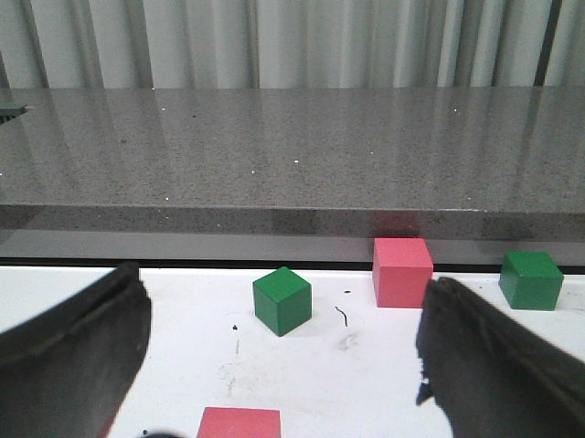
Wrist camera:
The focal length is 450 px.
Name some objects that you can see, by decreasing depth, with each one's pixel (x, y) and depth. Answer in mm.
1. red block: [402, 267]; 506 mm
2. green block: [527, 280]; 506 mm
3. green block: [282, 301]; 480 mm

